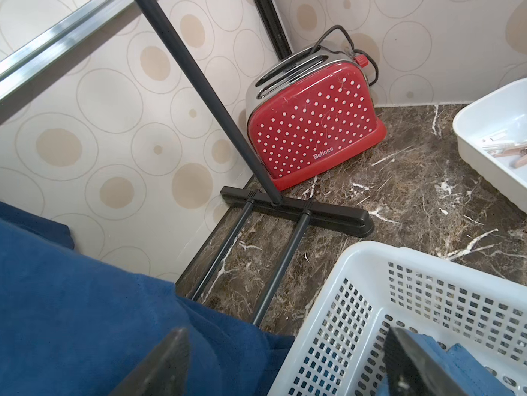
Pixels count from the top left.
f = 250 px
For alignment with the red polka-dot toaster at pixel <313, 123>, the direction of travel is right.
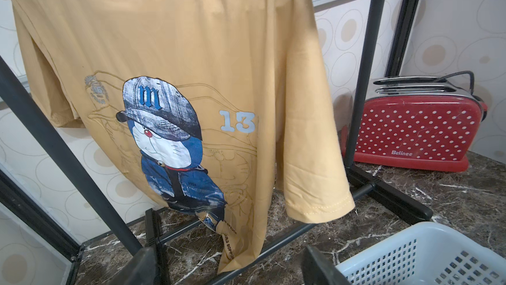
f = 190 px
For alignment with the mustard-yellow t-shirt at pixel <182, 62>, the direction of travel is left.
